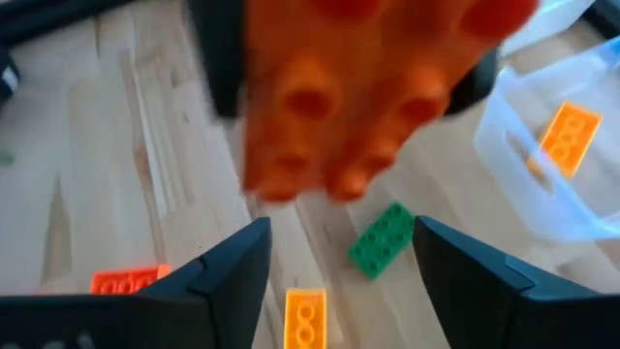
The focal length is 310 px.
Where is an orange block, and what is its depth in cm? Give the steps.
Pixel: (305, 318)
Opposite edges: (285, 317), (325, 317)
Size in pixels = 325 - 285 = 40 px
Real size ≈ 3.2 cm
Depth = focal length × real size / size in pixels = 310 × 3.2 / 40 = 24.8 cm
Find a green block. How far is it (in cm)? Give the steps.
Pixel: (381, 238)
Opposite edges: (357, 267), (411, 212)
Size in pixels = √((411 - 357)² + (267 - 212)²) = 77 px
Real size ≈ 6.5 cm
Depth = focal length × real size / size in pixels = 310 × 6.5 / 77 = 26.2 cm
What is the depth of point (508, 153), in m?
0.30
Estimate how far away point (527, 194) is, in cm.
28.0
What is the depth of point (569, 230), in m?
0.23
